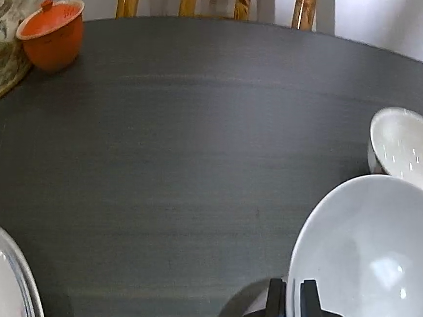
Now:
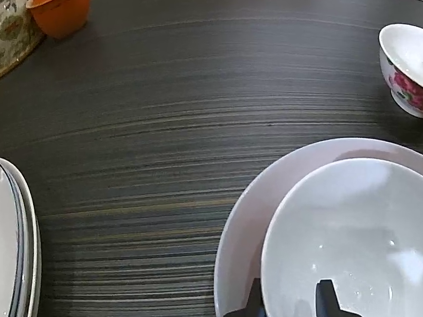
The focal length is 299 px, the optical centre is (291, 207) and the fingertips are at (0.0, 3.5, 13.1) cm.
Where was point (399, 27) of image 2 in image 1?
[391, 113]
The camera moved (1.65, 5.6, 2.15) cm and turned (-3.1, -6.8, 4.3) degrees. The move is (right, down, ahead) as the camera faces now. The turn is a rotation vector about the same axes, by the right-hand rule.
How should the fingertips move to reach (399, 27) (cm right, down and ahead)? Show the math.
Match in image 1: (391, 113)
Lens distortion: too large to triangulate
Estimated depth ≈ 22.8 cm
Right of the camera ≈ 10.1 cm
Down from the camera ≈ -16.7 cm
From the fingertips = (right, down, depth) − fingertips = (10.1, -16.7, 22.8) − (0.0, 3.5, 13.1) = (10.1, -20.2, 9.7) cm
Between the fingers? no
